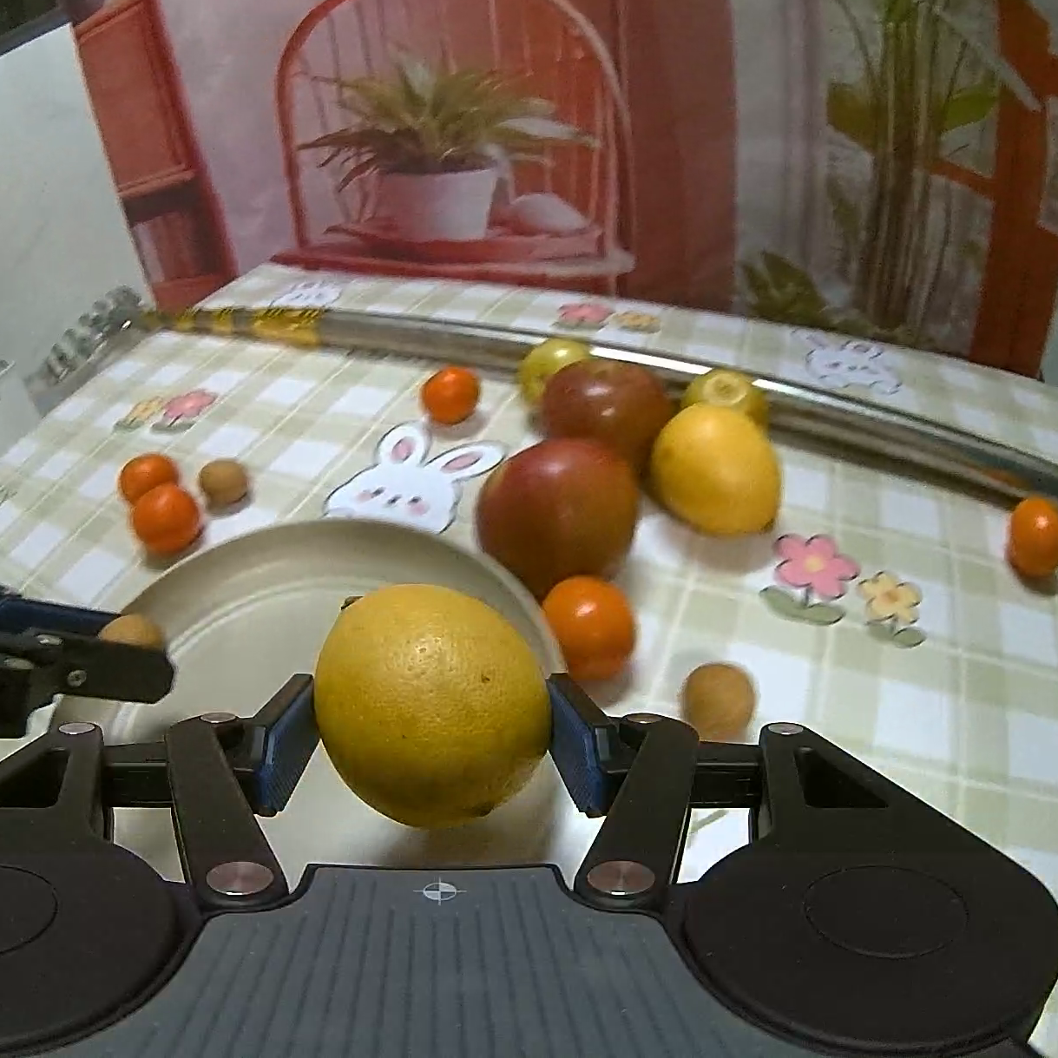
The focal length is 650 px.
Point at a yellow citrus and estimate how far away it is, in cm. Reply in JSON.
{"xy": [433, 703], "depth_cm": 11.6}
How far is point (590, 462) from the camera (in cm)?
24.5
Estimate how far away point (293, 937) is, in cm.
4.9
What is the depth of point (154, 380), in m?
0.494
